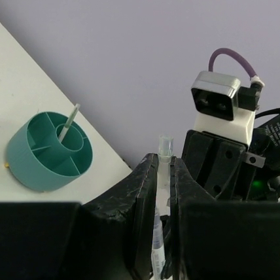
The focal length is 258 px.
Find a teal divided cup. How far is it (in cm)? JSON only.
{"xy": [49, 150], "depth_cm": 49.1}
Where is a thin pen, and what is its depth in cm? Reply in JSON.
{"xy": [67, 123], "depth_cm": 50.5}
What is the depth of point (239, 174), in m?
0.26
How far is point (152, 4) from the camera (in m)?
0.64
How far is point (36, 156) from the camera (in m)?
0.49
